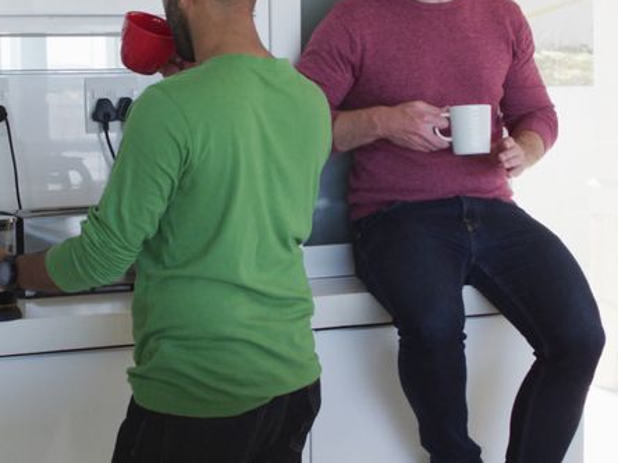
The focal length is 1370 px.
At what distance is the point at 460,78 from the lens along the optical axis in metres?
2.70

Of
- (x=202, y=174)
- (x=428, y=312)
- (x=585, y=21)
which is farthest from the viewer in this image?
(x=585, y=21)

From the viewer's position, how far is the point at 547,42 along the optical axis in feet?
12.2

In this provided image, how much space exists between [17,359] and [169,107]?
33.9 inches

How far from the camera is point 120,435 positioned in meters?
1.91

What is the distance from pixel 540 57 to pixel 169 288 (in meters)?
2.16

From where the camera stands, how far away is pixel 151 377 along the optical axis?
6.10ft

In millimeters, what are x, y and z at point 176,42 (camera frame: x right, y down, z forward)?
(-185, -263, 1885)

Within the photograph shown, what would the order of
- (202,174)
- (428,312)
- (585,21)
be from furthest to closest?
(585,21) > (428,312) > (202,174)

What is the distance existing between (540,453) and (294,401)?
782 millimetres

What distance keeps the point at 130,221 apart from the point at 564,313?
41.5 inches

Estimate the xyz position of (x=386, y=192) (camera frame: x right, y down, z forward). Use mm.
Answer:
(152, -77, 2710)

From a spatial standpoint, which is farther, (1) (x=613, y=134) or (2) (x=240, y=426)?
(1) (x=613, y=134)

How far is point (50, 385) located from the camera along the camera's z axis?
8.01ft

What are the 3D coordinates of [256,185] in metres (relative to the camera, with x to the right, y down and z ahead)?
(-0.07, -0.06, 1.78)

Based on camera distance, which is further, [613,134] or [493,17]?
[613,134]

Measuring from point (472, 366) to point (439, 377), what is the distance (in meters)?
0.24

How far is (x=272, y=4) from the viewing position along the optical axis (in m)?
2.79

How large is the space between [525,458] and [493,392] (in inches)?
8.9

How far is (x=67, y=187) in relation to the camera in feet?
9.70

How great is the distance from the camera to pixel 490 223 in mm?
2640

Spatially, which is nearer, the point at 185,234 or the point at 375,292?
the point at 185,234

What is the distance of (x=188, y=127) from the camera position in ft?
5.65
